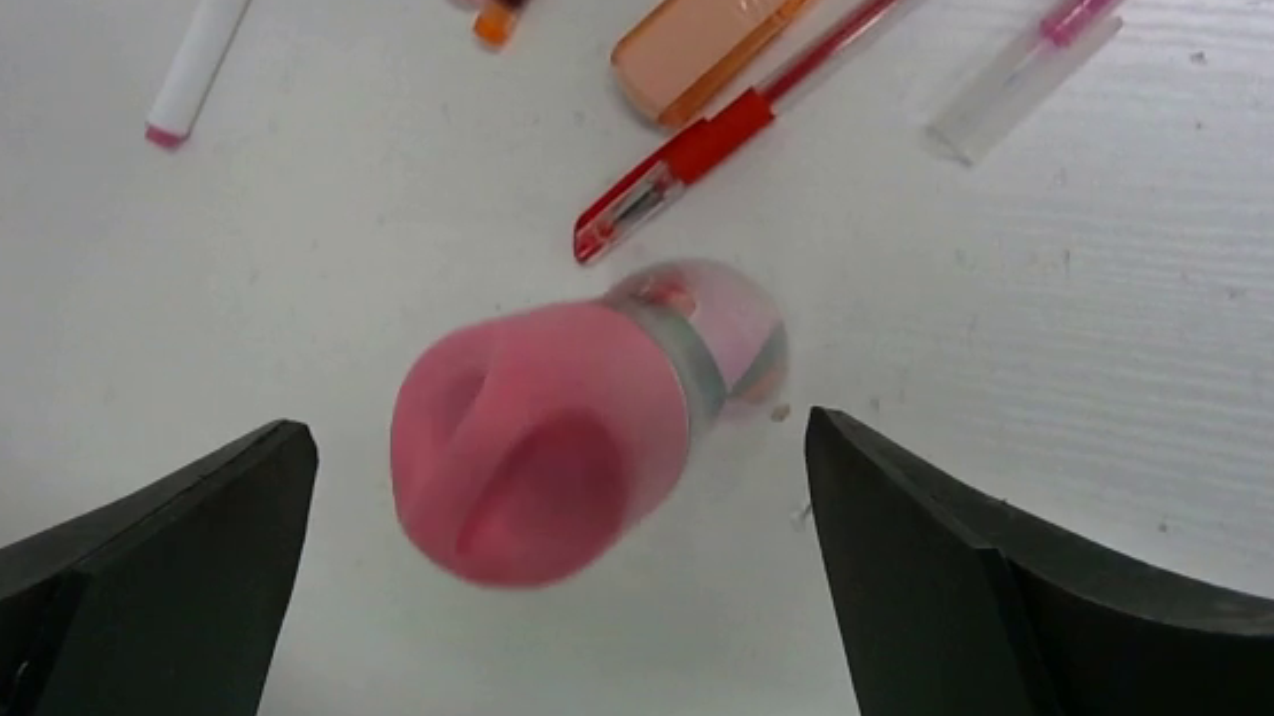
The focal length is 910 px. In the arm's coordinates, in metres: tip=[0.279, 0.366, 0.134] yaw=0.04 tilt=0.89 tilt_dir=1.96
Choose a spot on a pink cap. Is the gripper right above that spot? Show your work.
Pink cap: at (542, 437)
Spot straight below the gripper: (557, 436)
Error right in the picture ~ 0.008 m
Error up in the picture ~ 0.005 m
Picture right, in the arm's axes = (cos(yaw), sin(yaw)) = (cos(0.04), sin(0.04)) = (0.999, 0.040)
Picture up, in the arm's axes = (-sin(yaw), cos(yaw)) = (-0.040, 0.999)
Move = error right * picture right + error up * picture up = 0.008 * (0.999, 0.040) + 0.005 * (-0.040, 0.999) = (0.008, 0.005) m
Goal = tip + move = (0.279, 0.366) + (0.008, 0.005) = (0.287, 0.371) m
Distance to move = sqrt(0.008**2 + 0.005**2) = 0.009 m
Lined up (within 0.02 m)? 0.009 < 0.02, so yes
